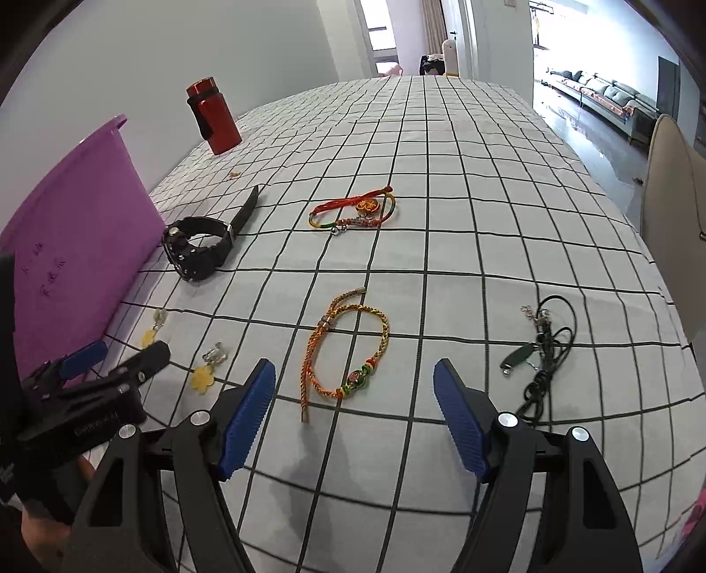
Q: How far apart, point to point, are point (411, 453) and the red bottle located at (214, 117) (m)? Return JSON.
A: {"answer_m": 0.632}
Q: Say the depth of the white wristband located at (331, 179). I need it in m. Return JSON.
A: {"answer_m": null}
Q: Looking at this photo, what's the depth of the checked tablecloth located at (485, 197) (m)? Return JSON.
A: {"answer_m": 0.214}
